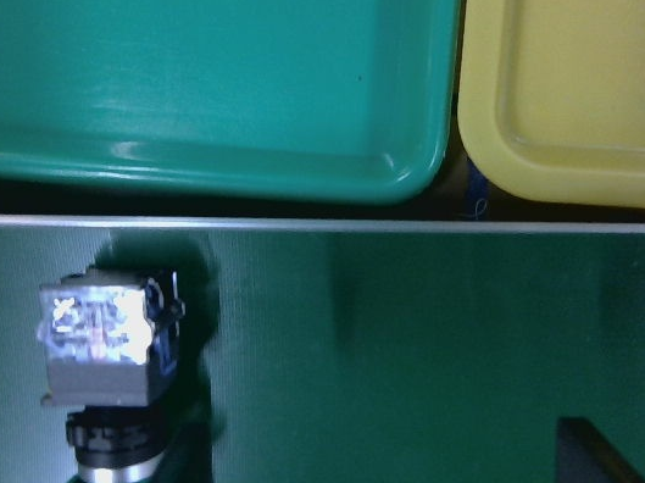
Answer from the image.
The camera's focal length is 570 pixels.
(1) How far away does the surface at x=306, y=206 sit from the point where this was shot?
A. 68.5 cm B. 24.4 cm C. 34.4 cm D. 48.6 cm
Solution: B
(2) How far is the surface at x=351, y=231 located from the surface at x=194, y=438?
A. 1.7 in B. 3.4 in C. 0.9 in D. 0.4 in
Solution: B
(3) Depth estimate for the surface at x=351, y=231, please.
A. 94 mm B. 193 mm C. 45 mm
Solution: B
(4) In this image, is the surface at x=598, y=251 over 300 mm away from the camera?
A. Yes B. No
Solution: B
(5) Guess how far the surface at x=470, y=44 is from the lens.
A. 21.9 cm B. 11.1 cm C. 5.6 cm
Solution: A
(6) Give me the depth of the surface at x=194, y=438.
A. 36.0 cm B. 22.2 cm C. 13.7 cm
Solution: C
